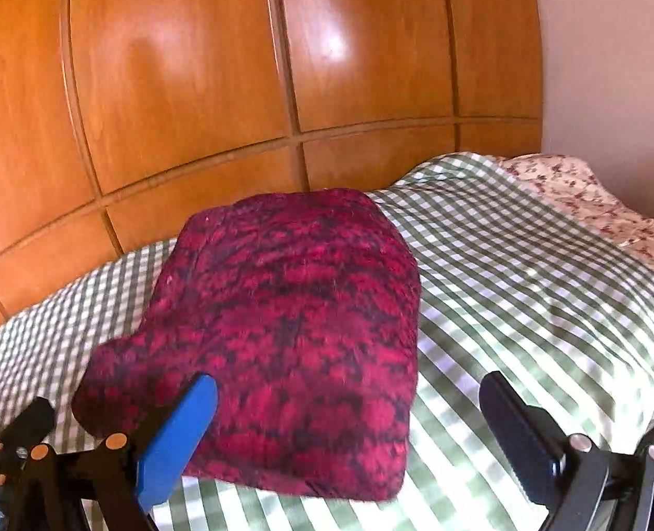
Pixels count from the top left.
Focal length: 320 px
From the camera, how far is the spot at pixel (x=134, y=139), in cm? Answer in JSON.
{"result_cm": 47.0}
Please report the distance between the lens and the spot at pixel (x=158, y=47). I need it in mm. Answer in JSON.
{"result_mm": 405}
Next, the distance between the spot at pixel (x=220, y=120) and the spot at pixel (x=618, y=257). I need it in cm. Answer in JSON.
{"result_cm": 71.0}
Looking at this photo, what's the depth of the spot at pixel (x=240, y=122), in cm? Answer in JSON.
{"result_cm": 53.5}
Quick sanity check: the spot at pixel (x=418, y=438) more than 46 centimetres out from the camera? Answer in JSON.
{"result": false}
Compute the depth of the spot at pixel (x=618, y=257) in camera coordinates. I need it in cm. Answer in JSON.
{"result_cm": 33.7}
